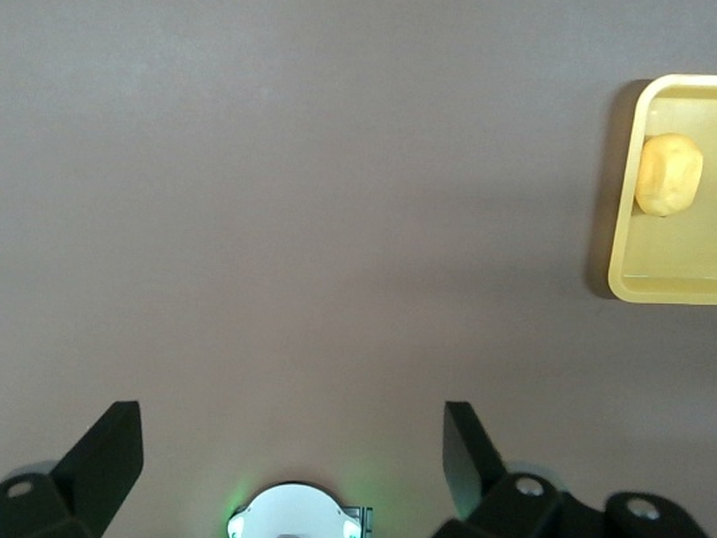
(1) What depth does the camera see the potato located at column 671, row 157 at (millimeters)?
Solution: 539 millimeters
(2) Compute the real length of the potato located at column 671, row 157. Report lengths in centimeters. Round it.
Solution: 9 centimeters
